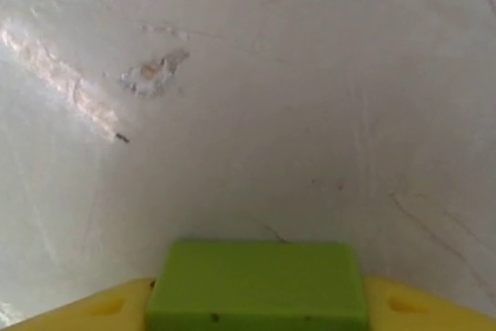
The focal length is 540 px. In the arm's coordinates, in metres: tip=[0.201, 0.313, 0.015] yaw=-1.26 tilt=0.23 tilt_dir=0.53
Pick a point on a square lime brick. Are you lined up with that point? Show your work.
Square lime brick: pixel (258, 323)
Where the gripper would land: (255, 308)
Offset right in the image ≈ 0.001 m
Offset up in the image ≈ 0.008 m, ignoring height (the point only appears below the landing spot because of the viewpoint)
Image right, in the arm's axes = (cos(yaw), sin(yaw)) = (cos(-1.26), sin(-1.26)) = (0.306, -0.952)
Image up, in the arm's axes = (-sin(yaw), cos(yaw)) = (0.952, 0.306)
Move = offset right * image right + offset up * image up = 0.001 * (0.306, -0.952) + 0.008 * (0.952, 0.306) = (0.008, 0.001) m
New position = tip + move = (0.201, 0.313) + (0.008, 0.001) = (0.209, 0.314) m
Length of the move = sqrt(0.008^2 + 0.001^2) = 0.008 m
Lined up (within 0.02 m)? 0.008 < 0.02, so yes
